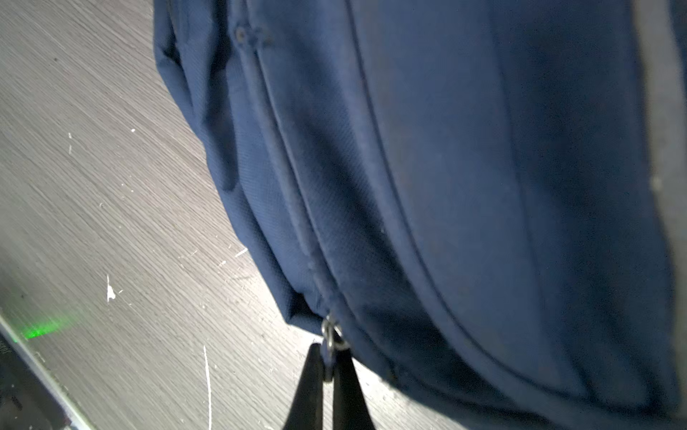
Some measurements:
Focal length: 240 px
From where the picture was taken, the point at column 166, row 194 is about 7 inches away.
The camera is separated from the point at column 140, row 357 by 8 inches.
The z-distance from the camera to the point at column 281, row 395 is 7 inches.
